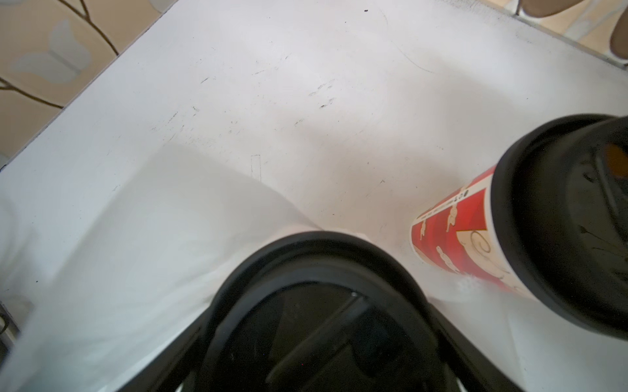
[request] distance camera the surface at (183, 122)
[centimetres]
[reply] 31.0 cm.
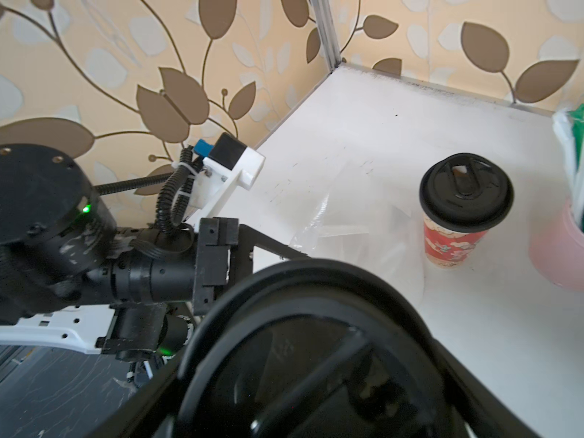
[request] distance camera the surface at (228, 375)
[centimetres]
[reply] 6.9 cm.
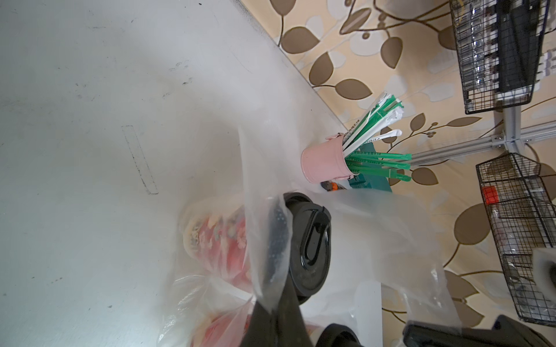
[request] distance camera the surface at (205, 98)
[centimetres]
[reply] 33.4 cm.
